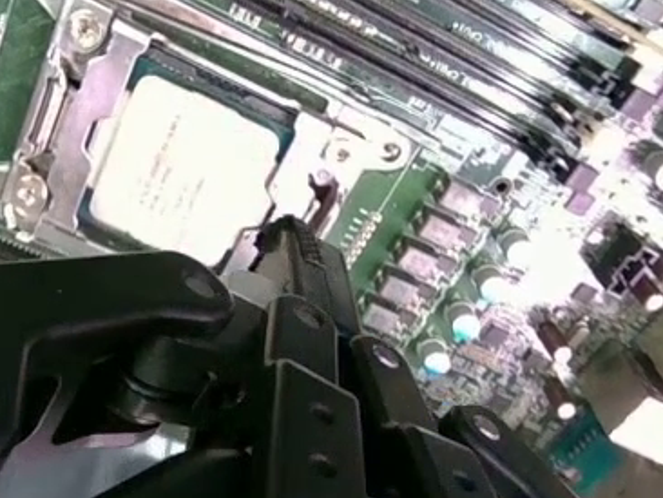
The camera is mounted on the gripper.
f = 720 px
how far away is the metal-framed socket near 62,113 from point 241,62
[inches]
2
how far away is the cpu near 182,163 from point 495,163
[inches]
3
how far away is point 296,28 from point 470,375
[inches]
5
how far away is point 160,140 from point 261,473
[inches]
5
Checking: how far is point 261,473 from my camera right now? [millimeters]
79
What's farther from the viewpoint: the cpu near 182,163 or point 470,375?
point 470,375
